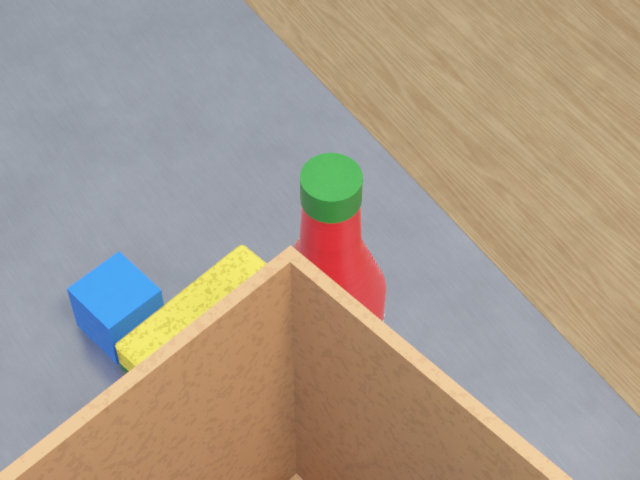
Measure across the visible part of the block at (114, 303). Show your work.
Physical span ≈ 4.6 cm
Edges: (85, 275), (137, 325)
Span in pixels = √((137 - 85)² + (325 - 275)²) = 72 px
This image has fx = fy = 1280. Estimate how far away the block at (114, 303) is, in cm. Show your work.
Depth = focal length × physical span / span in pixels = 1280 × 4.6 / 72 = 81.8 cm
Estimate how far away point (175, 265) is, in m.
0.862
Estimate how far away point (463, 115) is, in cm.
219.4
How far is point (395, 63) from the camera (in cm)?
226.7
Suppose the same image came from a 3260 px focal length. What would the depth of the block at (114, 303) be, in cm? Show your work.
Depth = focal length × physical span / span in pixels = 3260 × 4.6 / 72 = 208.3 cm
